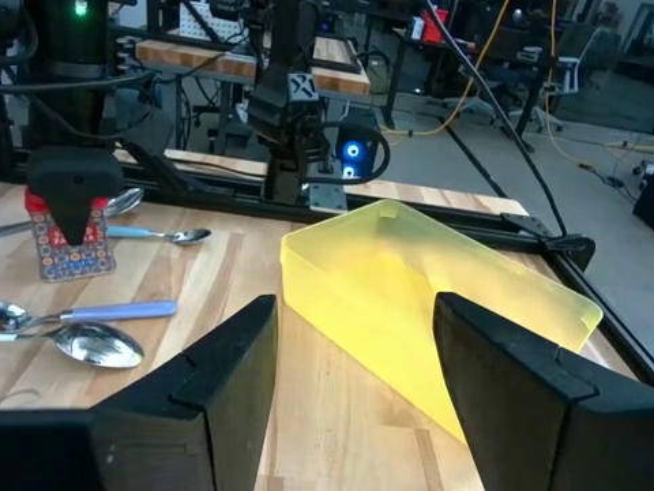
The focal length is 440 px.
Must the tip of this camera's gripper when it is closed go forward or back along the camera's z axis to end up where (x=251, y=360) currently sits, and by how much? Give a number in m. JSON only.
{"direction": "back", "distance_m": 0.030}

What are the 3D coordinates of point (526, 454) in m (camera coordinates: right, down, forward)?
(0.031, 0.033, 0.069)

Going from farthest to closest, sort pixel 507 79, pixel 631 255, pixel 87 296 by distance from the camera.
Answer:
pixel 507 79 > pixel 631 255 > pixel 87 296

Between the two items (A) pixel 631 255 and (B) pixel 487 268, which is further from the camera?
(A) pixel 631 255

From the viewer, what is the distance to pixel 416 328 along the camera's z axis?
0.443m

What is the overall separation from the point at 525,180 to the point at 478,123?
1598 millimetres

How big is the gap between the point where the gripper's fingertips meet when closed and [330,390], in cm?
26.8

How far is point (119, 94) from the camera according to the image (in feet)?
1.190

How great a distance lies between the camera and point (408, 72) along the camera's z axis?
468.7 cm

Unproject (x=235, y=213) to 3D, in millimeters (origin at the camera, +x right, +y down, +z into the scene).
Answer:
(-119, -42, 577)

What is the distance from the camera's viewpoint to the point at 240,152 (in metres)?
2.507

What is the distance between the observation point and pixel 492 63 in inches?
163.93

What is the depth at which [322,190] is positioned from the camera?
616mm

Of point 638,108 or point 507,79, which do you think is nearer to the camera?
point 507,79

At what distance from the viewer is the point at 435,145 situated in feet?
12.935

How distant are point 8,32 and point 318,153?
326 mm

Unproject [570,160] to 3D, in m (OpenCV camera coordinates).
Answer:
(2.325, -0.815, 4.239)

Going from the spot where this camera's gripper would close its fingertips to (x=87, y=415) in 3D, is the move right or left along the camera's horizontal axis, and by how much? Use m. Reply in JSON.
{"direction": "left", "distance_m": 0.029}

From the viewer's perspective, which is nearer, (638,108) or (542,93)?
(542,93)

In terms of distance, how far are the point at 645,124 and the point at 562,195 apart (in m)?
2.463

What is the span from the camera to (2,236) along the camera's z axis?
455 mm

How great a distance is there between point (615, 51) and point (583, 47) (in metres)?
0.743

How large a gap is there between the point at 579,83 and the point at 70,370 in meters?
5.551

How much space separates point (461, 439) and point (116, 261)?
363 mm

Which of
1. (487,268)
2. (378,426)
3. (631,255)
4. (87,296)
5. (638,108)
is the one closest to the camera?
(378,426)

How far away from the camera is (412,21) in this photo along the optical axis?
12.280 feet

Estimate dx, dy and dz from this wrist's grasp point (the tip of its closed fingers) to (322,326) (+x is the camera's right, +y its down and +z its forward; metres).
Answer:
(-0.014, 0.057, 0.301)
